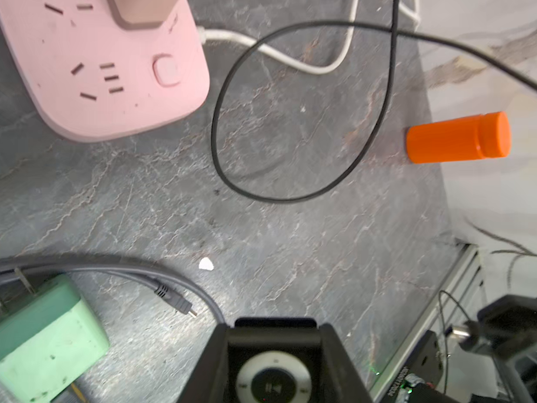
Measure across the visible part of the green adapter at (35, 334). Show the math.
True span ≈ 4.8 cm
Edge pixels: (12, 304), (71, 383)
Span in pixels = √((71 − 12)² + (383 − 304)²) = 99 px
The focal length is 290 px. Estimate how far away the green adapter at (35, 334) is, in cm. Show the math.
Depth = focal length × true span ÷ span in pixels = 290 × 4.8 ÷ 99 = 14.1 cm
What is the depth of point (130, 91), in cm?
16.7
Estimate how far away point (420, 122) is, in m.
0.46
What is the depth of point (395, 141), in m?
0.41
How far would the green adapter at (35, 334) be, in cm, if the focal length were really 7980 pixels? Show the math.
Depth = focal length × true span ÷ span in pixels = 7980 × 4.8 ÷ 99 = 386.9 cm
